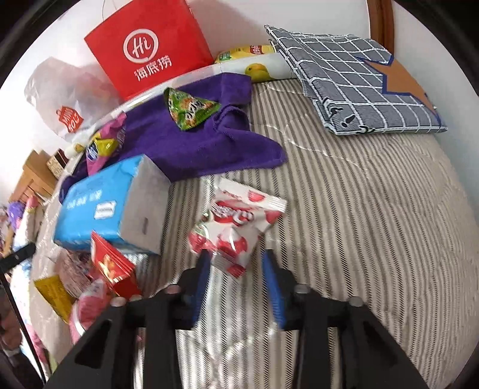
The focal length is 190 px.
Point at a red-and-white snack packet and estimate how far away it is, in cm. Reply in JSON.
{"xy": [240, 212], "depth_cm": 14.8}
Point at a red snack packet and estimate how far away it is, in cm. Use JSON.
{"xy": [117, 270], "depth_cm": 11.0}
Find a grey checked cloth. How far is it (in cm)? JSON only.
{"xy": [345, 89], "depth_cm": 17.0}
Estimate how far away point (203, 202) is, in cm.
18.0
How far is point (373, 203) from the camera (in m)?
0.135
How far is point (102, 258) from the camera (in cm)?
11.5
